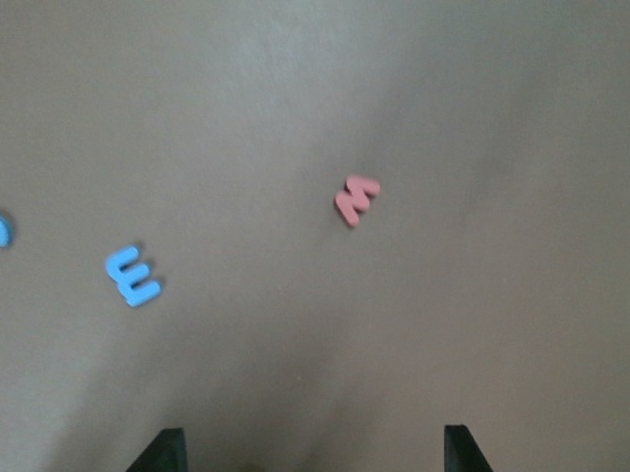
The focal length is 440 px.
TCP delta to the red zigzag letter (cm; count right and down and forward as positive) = (2, -9, 17)
